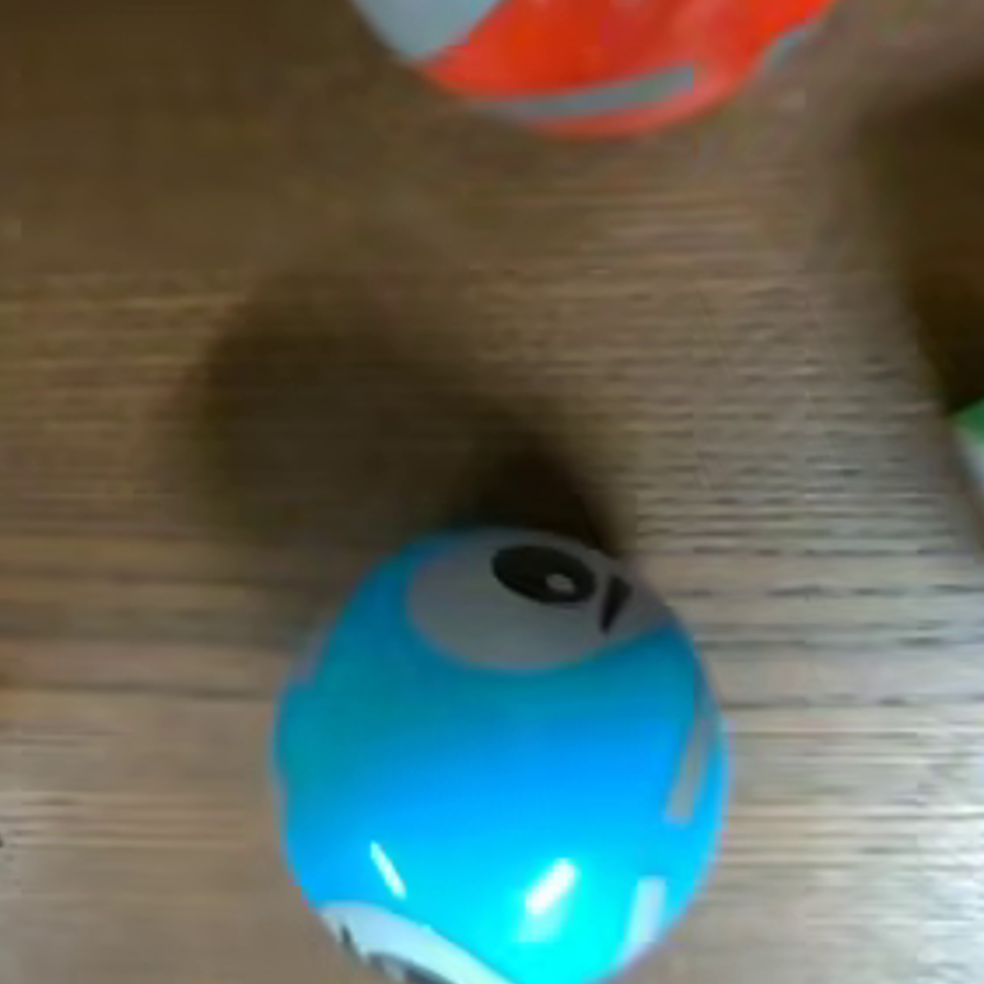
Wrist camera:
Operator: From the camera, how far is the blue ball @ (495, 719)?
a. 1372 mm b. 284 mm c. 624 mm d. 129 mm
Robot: d
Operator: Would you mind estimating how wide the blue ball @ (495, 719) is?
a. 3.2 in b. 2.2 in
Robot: b
